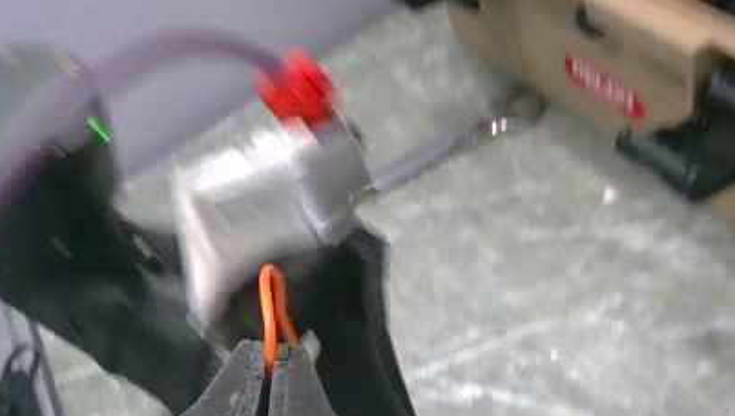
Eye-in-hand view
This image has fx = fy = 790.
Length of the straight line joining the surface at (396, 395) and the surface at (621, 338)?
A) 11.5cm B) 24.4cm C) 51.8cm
B
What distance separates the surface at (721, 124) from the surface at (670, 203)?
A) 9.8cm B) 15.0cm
B
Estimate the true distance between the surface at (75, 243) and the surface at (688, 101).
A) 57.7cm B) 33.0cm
B
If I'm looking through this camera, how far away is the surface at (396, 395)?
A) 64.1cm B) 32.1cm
B
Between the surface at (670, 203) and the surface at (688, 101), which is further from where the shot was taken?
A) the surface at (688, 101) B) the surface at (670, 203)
B
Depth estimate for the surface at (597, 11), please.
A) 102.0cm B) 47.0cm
B
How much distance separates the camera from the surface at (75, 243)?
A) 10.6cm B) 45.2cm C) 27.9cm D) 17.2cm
C
